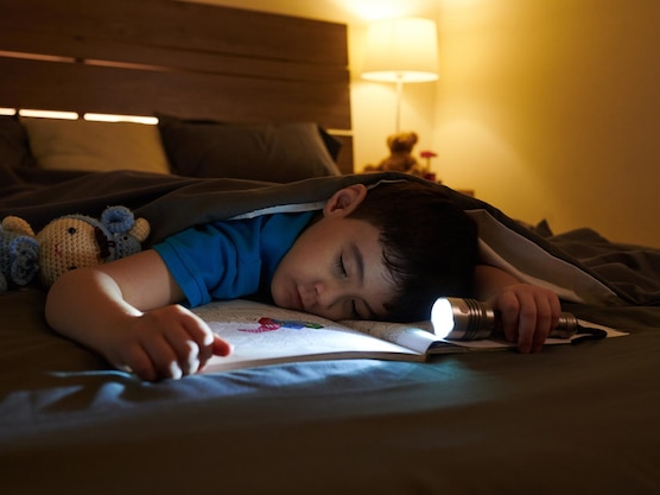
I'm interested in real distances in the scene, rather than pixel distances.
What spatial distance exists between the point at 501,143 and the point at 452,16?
785 mm

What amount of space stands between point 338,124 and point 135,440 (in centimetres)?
263

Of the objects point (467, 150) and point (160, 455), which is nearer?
point (160, 455)

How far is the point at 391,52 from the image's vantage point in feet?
9.04

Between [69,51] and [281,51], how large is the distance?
35.4 inches

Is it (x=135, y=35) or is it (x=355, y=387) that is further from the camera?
(x=135, y=35)

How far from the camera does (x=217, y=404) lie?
1.58 ft

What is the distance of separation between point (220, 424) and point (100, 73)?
2.23 m

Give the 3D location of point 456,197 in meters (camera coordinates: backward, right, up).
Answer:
(-1.00, 0.20, 0.08)

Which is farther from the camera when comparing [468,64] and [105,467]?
[468,64]

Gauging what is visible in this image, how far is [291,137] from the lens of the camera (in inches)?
90.6

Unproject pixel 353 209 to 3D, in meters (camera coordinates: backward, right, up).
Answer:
(-0.95, 0.04, 0.06)

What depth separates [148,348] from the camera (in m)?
0.54

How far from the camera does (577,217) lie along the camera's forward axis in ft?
8.28

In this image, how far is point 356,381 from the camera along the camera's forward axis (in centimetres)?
57

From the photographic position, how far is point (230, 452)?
40 centimetres

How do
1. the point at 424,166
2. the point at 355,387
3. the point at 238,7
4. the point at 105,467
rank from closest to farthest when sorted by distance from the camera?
the point at 105,467, the point at 355,387, the point at 238,7, the point at 424,166

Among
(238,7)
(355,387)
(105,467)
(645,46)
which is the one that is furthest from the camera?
(238,7)

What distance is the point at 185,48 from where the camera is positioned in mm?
2558

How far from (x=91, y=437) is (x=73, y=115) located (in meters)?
2.19

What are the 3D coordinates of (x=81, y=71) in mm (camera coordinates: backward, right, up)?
(-2339, -935, 660)

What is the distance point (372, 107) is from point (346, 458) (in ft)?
9.58

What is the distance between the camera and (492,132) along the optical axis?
3002 mm
